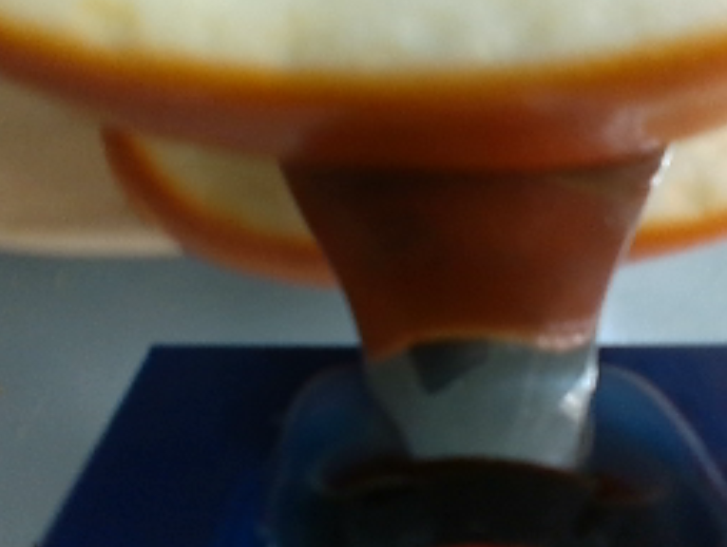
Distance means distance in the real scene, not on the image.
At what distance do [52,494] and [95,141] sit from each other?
0.05 metres

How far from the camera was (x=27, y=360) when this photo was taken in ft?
0.42

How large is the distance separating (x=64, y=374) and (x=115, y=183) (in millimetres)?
31

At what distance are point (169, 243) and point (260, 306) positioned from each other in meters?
0.02

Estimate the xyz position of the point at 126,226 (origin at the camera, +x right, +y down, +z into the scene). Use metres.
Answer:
(-0.032, -0.006, 0.118)

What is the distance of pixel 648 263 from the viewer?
0.451 ft

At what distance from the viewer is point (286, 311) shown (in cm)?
13.2

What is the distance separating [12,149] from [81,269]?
0.84 inches

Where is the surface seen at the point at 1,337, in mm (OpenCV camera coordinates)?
(-53, 9, 129)

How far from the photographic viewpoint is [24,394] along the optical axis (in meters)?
0.13

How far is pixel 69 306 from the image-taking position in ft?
0.43

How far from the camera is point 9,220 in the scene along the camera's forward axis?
117mm

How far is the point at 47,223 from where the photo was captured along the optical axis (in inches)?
4.61

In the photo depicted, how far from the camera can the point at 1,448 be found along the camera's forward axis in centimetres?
12.8

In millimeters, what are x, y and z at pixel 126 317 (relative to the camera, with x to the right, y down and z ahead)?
(-35, 7, 130)

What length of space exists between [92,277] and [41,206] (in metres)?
0.02

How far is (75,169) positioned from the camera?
0.12m
